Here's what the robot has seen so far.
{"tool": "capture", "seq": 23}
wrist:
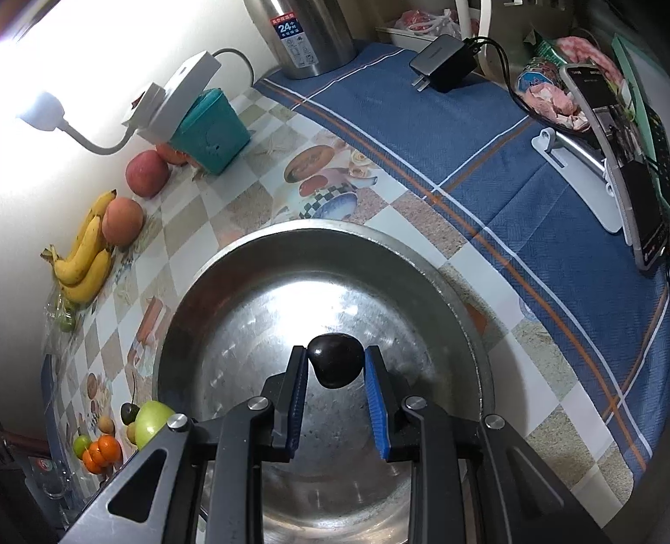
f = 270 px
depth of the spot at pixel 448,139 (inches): 7.9
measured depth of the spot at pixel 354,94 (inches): 10.5
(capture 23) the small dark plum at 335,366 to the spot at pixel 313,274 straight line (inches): 3.2
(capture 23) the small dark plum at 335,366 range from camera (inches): 4.6
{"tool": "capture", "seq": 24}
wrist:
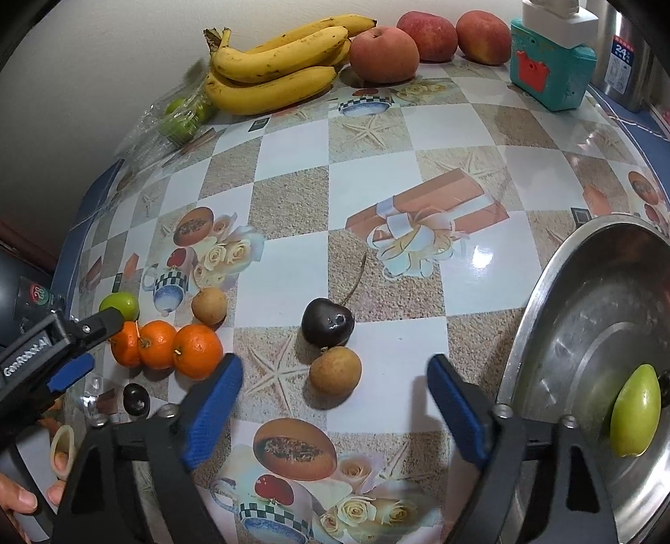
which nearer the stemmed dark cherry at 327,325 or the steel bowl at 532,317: steel bowl
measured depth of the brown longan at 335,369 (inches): 4.6
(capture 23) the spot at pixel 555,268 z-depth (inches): 5.3
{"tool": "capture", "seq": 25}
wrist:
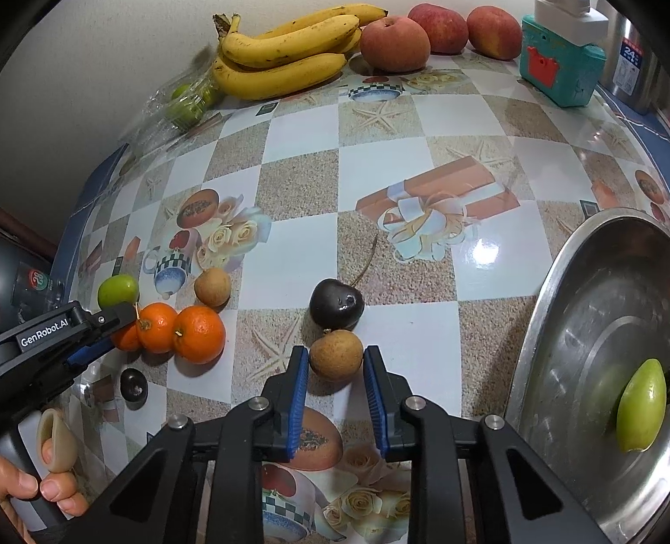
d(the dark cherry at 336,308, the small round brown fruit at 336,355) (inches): 0.9
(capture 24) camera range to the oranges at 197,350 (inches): 5.5
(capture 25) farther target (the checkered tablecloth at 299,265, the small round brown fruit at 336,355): checkered tablecloth
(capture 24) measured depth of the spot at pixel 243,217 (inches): 7.9
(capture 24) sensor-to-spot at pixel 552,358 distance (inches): 4.1
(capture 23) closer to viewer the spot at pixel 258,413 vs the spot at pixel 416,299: spot at pixel 258,413
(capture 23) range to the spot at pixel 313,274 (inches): 7.3
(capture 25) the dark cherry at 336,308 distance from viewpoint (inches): 5.0
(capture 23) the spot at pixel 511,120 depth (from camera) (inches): 7.5
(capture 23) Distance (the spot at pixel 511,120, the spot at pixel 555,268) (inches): 6.4
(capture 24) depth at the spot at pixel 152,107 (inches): 12.9
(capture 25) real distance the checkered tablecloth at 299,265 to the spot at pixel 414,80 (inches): 8.5
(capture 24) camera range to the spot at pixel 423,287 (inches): 5.6
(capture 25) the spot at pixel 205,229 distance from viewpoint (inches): 7.9
